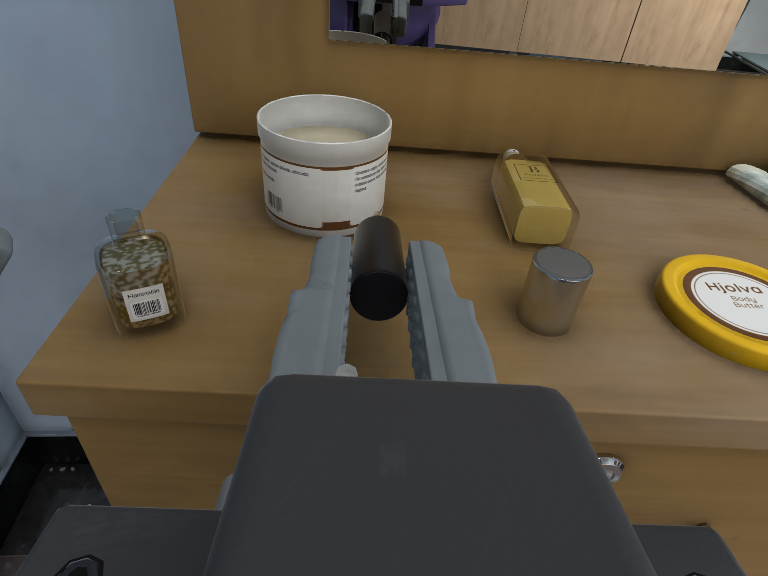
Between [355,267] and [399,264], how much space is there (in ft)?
0.045

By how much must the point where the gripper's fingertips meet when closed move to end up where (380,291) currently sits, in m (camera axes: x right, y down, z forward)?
(0.001, 0.010, -0.017)

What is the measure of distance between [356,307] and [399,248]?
0.096ft

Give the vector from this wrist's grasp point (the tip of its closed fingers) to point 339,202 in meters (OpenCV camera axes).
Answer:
(-0.019, -0.031, 0.069)

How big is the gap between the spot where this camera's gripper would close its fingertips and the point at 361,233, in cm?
1.6

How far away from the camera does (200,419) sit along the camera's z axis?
0.592 feet

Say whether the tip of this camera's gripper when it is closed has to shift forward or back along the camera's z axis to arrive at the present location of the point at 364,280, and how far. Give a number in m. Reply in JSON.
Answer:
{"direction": "back", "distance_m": 0.019}

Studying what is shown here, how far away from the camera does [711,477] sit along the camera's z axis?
0.690 ft

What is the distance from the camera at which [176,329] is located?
19.3 cm

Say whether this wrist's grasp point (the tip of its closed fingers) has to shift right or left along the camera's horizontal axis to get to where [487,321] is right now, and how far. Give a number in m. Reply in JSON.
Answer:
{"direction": "right", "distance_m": 0.044}

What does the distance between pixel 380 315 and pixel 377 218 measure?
45 mm

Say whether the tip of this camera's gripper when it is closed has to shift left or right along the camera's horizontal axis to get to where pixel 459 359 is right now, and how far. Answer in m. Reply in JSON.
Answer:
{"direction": "right", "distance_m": 0.018}

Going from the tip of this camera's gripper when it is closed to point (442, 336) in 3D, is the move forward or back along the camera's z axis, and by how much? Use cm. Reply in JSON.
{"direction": "back", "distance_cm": 5.3}

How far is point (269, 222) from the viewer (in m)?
0.257

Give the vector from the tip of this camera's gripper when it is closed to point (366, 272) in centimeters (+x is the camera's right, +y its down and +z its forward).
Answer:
(-0.3, 0.4, -1.9)

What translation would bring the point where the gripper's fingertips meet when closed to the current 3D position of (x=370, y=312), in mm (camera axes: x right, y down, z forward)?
(-2, 16, -13)

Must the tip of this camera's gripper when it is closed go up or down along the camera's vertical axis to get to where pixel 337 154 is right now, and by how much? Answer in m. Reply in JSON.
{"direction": "up", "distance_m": 0.049}

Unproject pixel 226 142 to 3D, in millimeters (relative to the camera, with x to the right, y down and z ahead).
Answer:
(-101, -94, 328)

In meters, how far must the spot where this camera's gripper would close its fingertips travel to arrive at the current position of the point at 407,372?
0.044

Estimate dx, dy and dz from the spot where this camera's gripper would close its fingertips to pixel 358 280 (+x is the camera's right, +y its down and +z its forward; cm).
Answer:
(-0.6, 0.7, -1.9)
